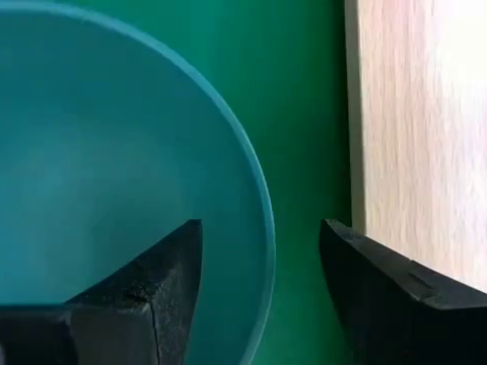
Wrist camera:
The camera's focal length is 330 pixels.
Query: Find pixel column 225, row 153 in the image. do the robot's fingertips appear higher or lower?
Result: Lower.
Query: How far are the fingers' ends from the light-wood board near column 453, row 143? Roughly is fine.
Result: Approximately 9 centimetres.
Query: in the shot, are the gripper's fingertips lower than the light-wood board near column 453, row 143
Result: Yes.
